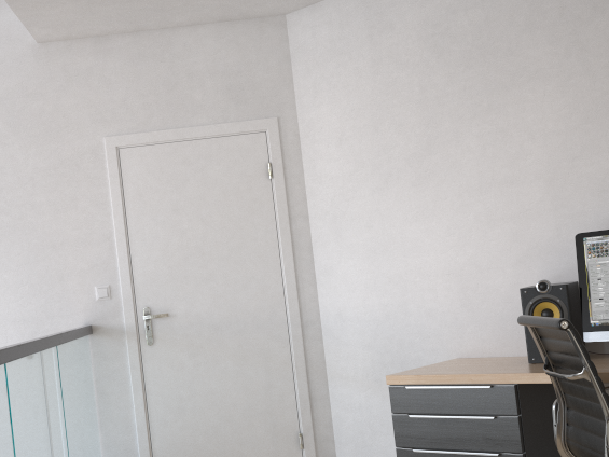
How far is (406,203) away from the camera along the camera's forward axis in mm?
4933

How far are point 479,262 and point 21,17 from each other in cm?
259

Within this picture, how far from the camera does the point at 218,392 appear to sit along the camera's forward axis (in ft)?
17.2

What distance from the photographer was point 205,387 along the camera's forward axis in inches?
206

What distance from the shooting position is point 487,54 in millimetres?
4623

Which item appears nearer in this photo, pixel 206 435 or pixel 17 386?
pixel 17 386

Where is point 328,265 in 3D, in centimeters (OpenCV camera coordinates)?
(13, 20, 528)

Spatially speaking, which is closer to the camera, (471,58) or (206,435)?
(471,58)

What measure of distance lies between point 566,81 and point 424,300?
4.12 ft

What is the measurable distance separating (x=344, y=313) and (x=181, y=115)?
1417mm

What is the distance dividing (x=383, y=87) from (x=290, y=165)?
0.70 metres

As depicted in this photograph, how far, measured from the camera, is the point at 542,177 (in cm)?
447

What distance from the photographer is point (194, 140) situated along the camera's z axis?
5321 mm

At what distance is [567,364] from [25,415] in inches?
77.6

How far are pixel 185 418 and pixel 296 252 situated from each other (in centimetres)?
111

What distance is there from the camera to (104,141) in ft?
17.3

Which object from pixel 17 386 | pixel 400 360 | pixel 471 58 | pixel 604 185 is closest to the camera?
pixel 17 386

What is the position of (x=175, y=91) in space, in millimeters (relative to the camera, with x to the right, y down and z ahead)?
(-723, -768, 5335)

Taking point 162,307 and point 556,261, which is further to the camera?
point 162,307

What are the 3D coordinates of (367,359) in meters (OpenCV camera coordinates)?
(0.33, 0.70, 5.13)

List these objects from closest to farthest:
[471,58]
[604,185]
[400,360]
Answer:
1. [604,185]
2. [471,58]
3. [400,360]

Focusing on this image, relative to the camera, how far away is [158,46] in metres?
5.34

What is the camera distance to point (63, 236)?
17.2ft
